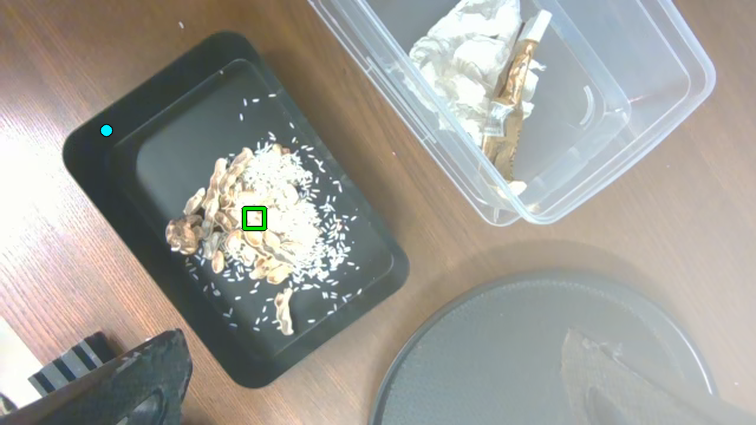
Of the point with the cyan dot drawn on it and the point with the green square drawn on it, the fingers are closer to the point with the green square drawn on it.
